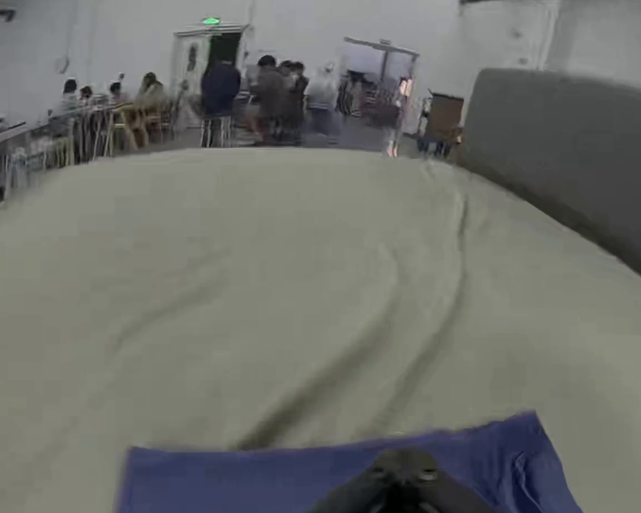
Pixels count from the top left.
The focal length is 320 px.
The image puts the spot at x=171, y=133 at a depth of 5.251 meters.
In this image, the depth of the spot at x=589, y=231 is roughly 0.701 meters.
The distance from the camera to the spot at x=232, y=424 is 0.216 meters.
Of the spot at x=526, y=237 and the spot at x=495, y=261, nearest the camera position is the spot at x=495, y=261.
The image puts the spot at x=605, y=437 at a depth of 0.172 meters.
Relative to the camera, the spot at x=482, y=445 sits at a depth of 0.143 meters.
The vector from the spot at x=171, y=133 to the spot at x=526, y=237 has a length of 6.049 meters.
